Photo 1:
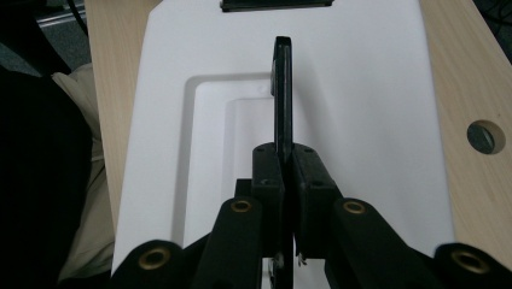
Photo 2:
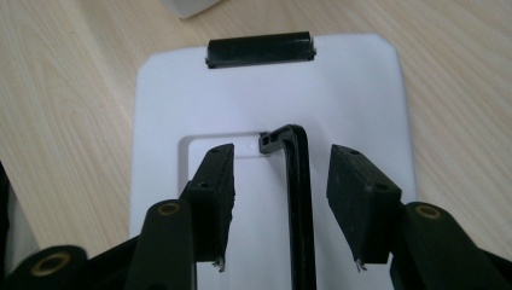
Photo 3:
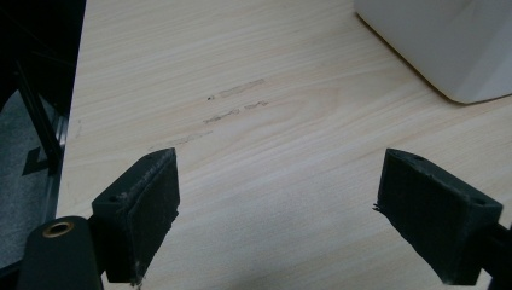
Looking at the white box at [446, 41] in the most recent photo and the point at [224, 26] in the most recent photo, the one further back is the point at [224, 26] in the most recent photo.
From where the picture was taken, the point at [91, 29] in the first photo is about 16.7 inches away.
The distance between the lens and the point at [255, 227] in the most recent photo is 6.1 inches.
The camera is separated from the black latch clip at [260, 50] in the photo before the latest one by 6.7 inches.
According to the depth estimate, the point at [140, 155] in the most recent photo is 7.7 inches from the camera.
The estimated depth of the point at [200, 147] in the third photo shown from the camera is 7.6 inches.
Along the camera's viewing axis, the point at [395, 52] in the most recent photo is 9.0 inches out.
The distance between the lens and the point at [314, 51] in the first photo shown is 5.8 inches.
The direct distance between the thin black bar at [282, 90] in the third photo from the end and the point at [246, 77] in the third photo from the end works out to 2.4 inches.
